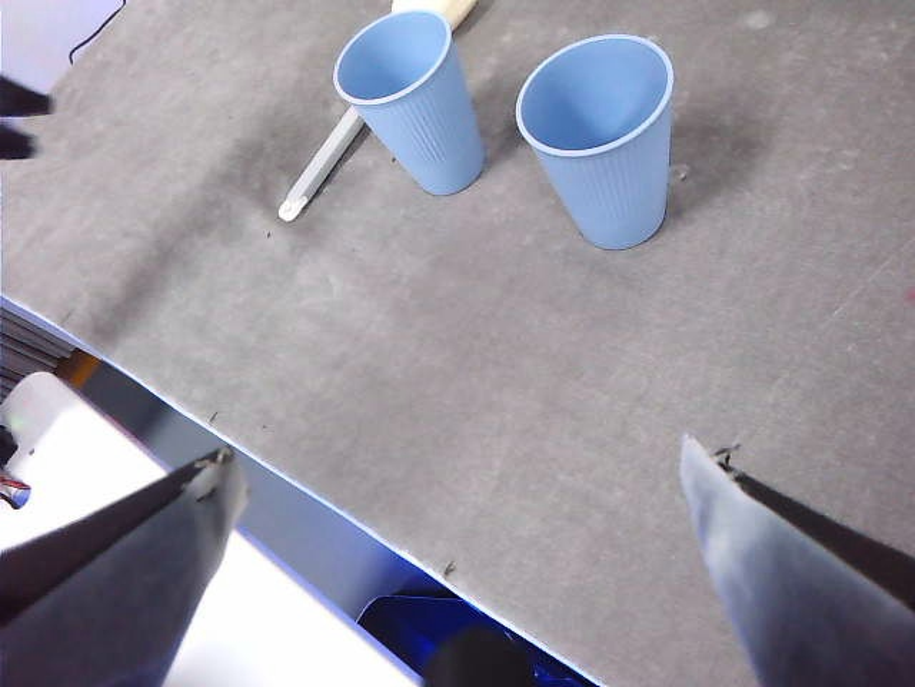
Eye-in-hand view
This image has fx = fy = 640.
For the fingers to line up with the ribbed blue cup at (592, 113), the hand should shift 7.6 centimetres right.
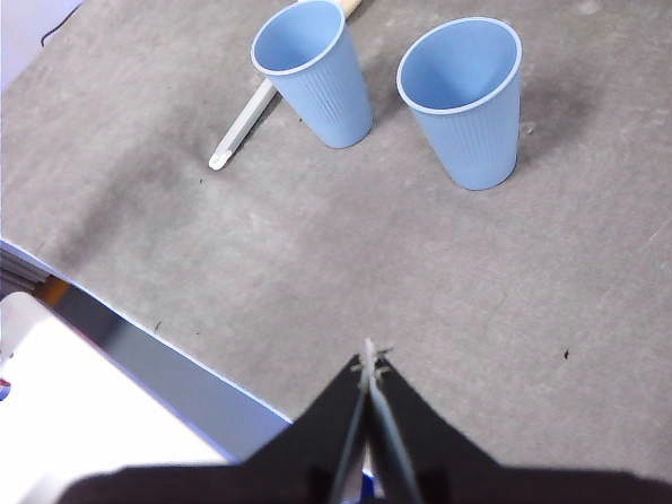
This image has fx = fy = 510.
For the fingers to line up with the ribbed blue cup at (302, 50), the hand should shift 5.9 centimetres left.
